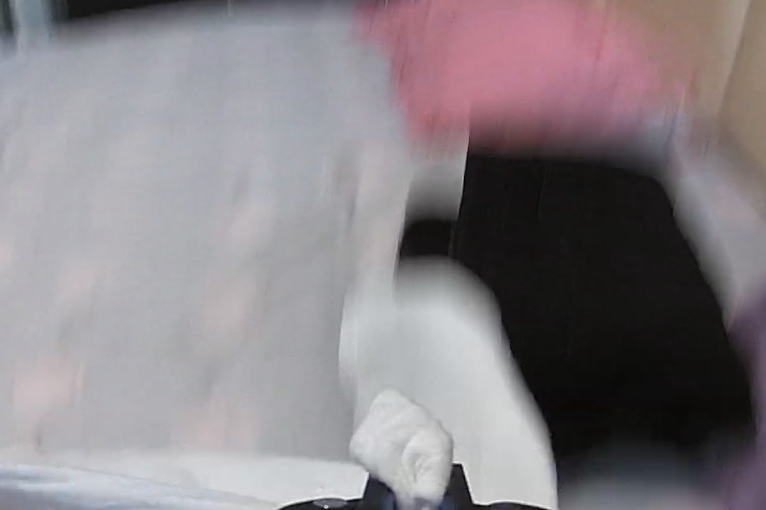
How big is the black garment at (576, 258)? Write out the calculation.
Physical size ≈ 22.6 cm
Edges: (528, 157), (663, 443)
Size in pixels = √((663 - 528)² + (443 - 157)²) = 316 px
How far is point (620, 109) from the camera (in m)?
0.802
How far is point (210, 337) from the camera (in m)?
0.524
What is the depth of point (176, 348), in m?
0.512
